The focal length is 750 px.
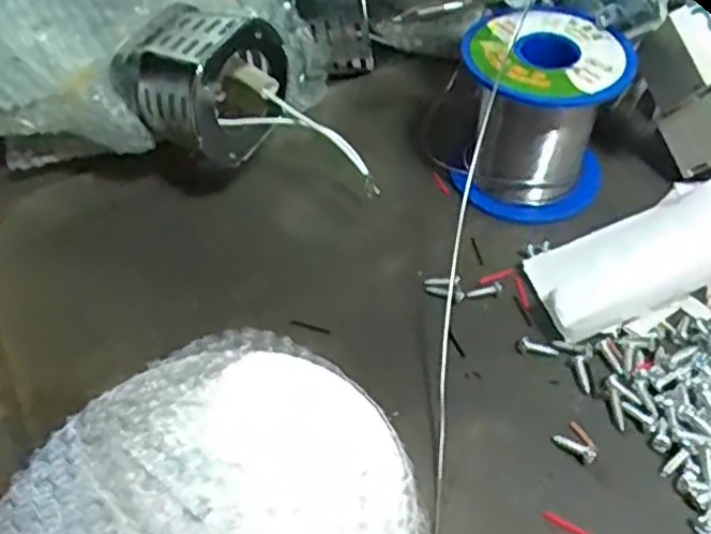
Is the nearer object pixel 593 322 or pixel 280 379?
pixel 280 379

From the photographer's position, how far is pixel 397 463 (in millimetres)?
217

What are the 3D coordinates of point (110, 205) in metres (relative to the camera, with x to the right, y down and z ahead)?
(-0.113, -0.028, 0.344)

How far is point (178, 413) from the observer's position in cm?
22.9

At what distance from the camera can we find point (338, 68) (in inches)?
15.16

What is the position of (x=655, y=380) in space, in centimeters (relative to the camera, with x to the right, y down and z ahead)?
(10.2, 3.8, 25.6)

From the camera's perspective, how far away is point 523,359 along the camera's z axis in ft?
0.882

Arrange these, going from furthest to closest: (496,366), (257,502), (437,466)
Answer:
(496,366)
(437,466)
(257,502)

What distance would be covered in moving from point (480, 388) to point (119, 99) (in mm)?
191

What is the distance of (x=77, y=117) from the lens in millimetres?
323

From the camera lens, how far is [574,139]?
0.311 m

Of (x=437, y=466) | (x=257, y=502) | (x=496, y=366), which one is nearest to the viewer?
(x=257, y=502)

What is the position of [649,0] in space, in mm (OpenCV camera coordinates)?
(120, -109, 307)

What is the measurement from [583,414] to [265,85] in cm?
17.8

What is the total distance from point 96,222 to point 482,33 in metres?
0.187

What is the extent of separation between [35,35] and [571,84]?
252 millimetres

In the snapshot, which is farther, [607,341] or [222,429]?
[607,341]

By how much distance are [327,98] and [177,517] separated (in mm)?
240

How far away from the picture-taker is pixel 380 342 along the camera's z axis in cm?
27.9

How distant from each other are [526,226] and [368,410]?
4.83 inches

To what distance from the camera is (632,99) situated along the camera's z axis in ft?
1.179

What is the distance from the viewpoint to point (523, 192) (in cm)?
33.2
